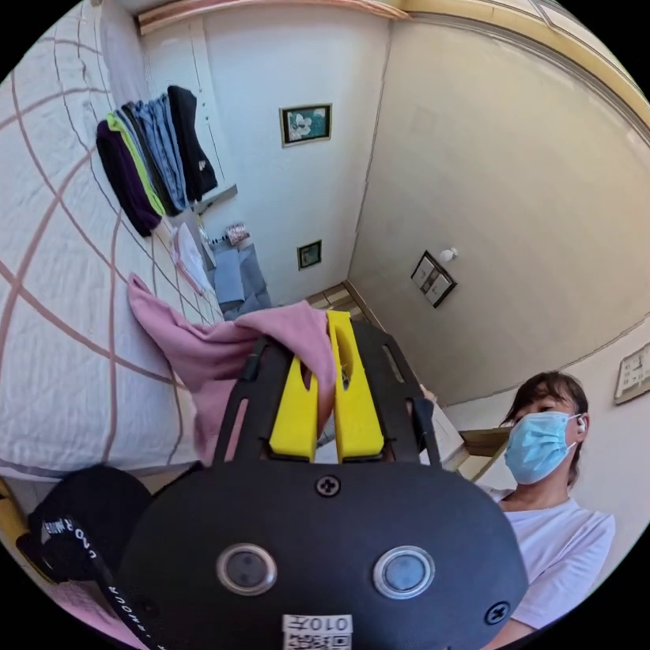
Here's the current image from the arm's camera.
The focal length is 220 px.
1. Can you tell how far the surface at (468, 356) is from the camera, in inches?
102.4
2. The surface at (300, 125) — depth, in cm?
174.1
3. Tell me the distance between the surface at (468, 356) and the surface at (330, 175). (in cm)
299.2
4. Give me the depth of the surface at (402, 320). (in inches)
143.2
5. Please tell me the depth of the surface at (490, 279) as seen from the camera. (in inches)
73.6
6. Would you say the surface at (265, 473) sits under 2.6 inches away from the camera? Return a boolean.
true
